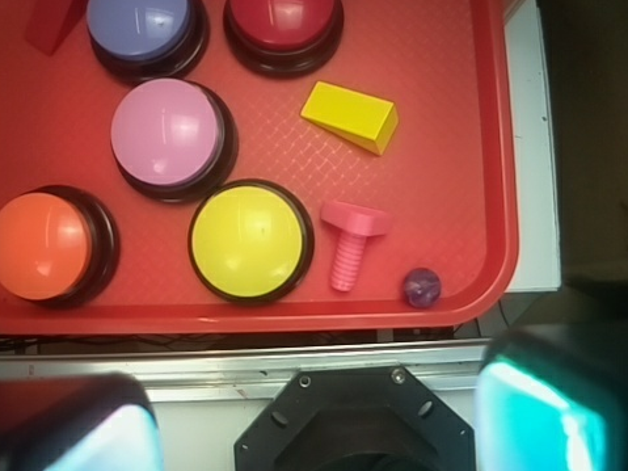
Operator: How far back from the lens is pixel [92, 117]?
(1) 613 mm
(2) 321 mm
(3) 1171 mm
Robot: 2
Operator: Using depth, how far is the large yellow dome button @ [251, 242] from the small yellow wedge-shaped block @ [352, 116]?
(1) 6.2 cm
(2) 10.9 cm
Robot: 2
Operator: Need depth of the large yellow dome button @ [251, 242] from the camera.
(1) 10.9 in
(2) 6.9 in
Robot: 1
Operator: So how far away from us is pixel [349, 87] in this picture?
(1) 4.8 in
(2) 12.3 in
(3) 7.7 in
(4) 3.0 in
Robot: 2
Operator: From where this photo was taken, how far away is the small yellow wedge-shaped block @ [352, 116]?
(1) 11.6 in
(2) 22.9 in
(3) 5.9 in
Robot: 1
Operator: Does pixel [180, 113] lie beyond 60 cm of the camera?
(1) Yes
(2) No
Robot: 2
